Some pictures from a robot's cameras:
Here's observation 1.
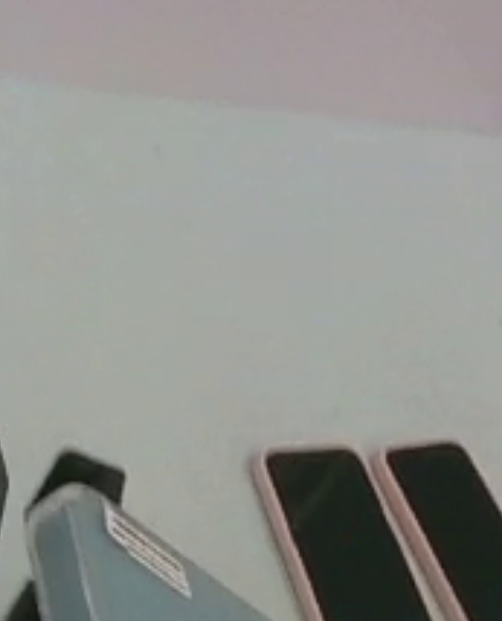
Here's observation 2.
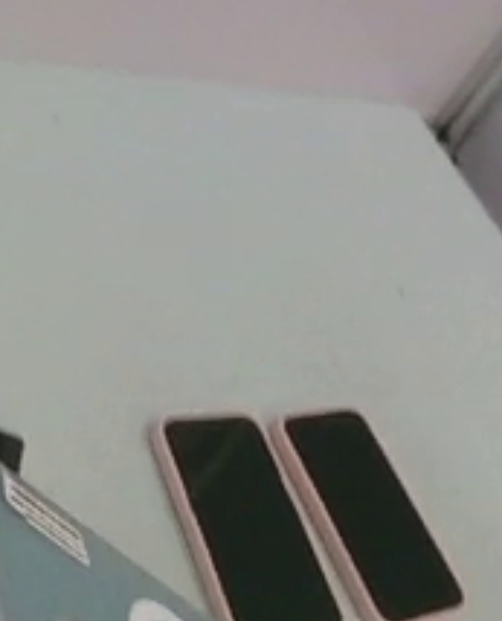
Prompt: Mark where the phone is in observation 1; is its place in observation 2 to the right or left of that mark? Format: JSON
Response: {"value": "left"}

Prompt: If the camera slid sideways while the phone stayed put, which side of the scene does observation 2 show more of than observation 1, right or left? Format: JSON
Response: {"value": "right"}

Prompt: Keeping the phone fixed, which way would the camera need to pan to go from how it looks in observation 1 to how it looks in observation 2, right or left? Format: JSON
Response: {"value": "right"}

